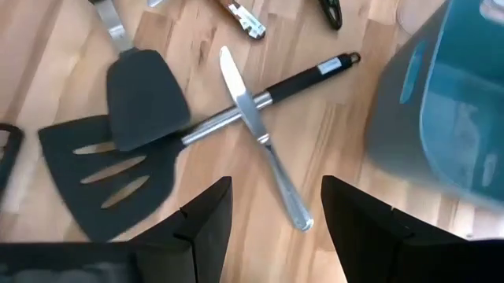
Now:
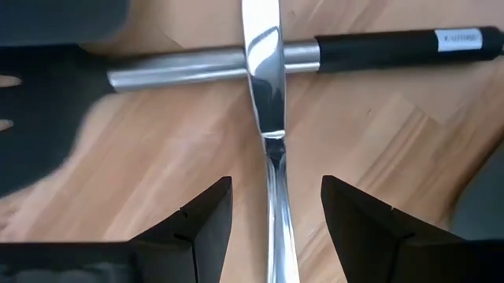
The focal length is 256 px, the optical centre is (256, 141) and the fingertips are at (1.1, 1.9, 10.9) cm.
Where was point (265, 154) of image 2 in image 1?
[264, 148]
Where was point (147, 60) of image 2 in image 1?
[197, 127]
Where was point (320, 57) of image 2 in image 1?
[271, 97]
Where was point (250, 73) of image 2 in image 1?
[242, 115]
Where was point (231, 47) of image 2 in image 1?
[231, 107]
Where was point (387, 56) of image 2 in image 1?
[300, 85]
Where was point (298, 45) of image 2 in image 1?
[259, 95]
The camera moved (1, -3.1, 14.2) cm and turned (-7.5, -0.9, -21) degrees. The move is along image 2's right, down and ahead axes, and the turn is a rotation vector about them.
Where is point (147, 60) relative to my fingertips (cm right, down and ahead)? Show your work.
Match in image 1: (197, 127)
Lens distortion: small
Without the rotation = (197, 127) rotated by (7.5, 0.9, 21) degrees = (215, 74)
Shift in x = 215 - 147 = 68 px
Pixels from centre = 215 - 256 = -41 px
Depth = (focal length * move right - pixels from centre * move ahead) / shift = (256 * 1 - (-41) * 14.2) / 68 = (256 - (-582.2)) / 68 = 838.2 / 68 = 12.3 cm
Right of the camera = (x - centre x) * depth / focal length = (147 - 256) * 12.3 / 256 = -5.2 cm
Down from the camera = (y - centre y) * depth / focal length = (60 - 141) * 12.3 / 256 = -3.9 cm
From the fingertips = (right, down, depth) - fingertips = (-5.2, -3.9, 12.3) - (1.1, 1.9, 10.9) = (-6.3, -5.8, 1.4) cm
Between the fingers? no
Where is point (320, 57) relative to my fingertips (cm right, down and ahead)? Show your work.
Match in image 1: (271, 97)
Lens distortion: small, but there's too little parallax to triangulate reliably
Depth ~ 12.8 cm
Right of the camera = (x - centre x) * depth / focal length = (320 - 256) * 12.8 / 256 = 3.2 cm
Down from the camera = (y - centre y) * depth / focal length = (57 - 141) * 12.8 / 256 = -4.2 cm
From the fingertips = (right, down, depth) - fingertips = (3.2, -4.2, 12.8) - (1.1, 1.9, 10.9) = (2.1, -6.1, 1.9) cm
Between the fingers? no
